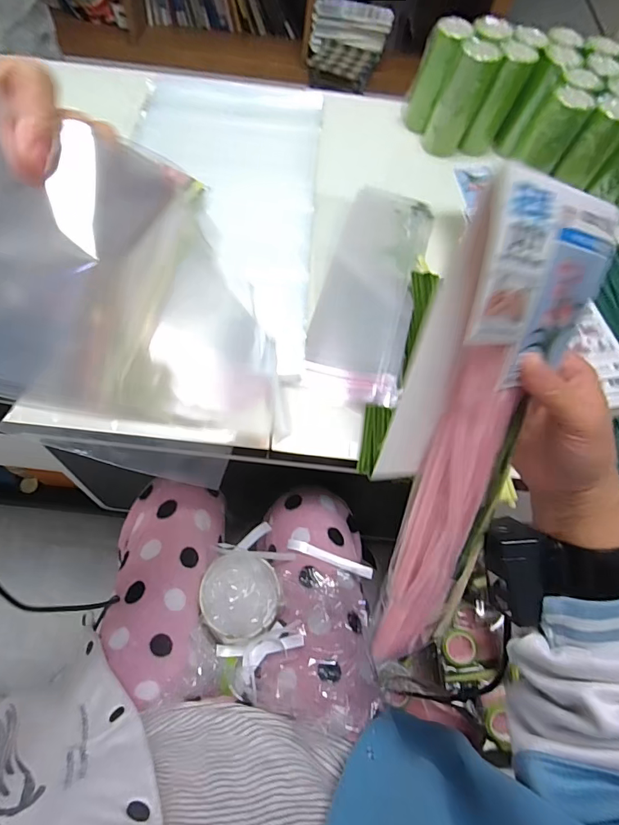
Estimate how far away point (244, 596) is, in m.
0.507
